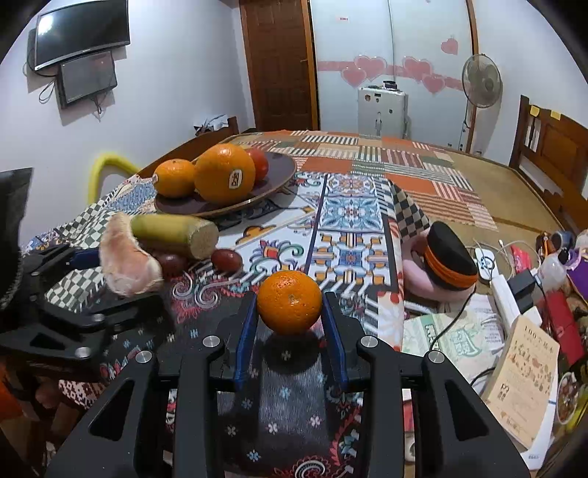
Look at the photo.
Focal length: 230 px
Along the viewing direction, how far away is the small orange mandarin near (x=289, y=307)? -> 10.2 centimetres
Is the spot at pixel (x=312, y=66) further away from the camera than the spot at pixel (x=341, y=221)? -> Yes
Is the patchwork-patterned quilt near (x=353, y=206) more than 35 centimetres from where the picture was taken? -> No
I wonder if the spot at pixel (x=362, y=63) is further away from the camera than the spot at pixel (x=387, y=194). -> Yes
